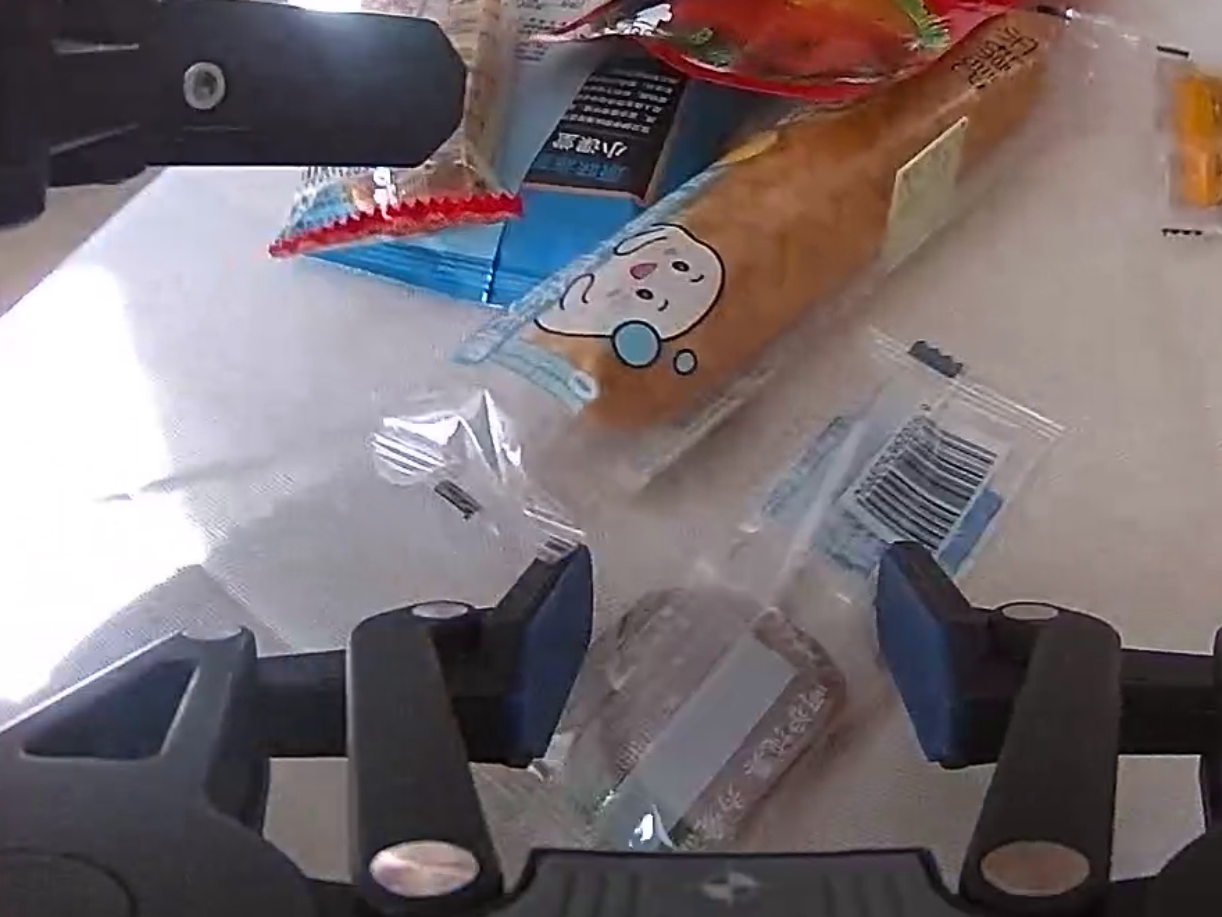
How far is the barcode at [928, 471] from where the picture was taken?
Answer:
18.5cm.
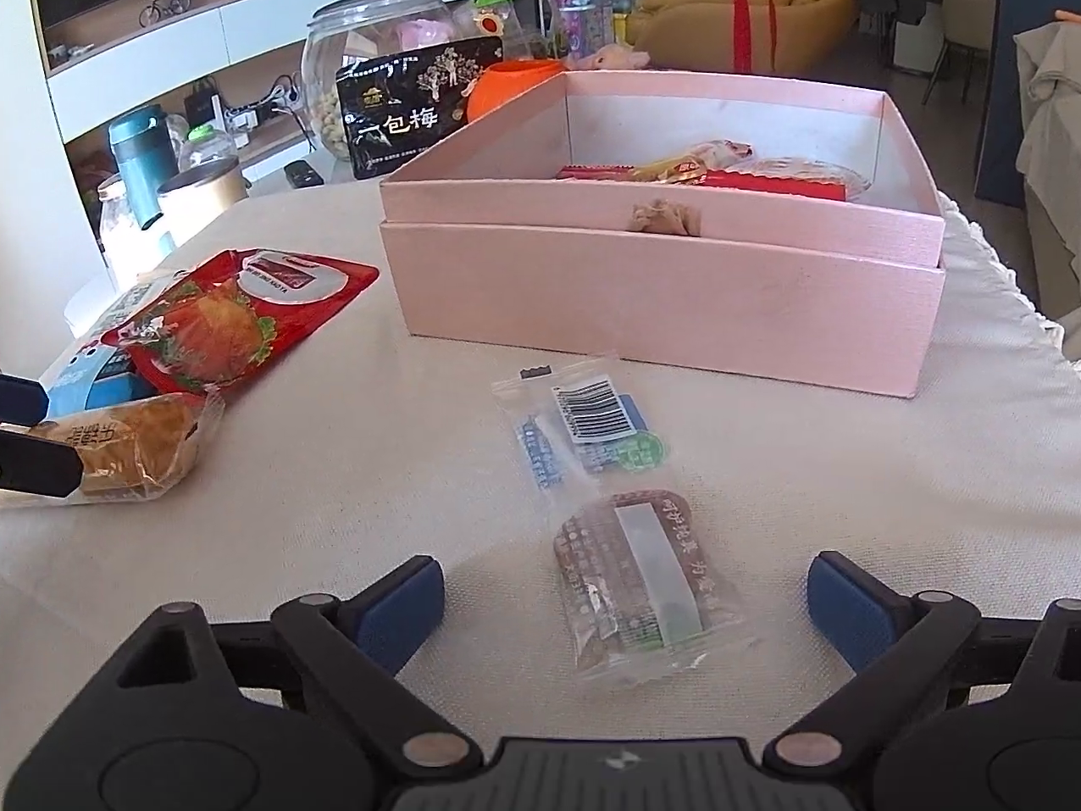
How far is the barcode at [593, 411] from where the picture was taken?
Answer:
20.5cm.
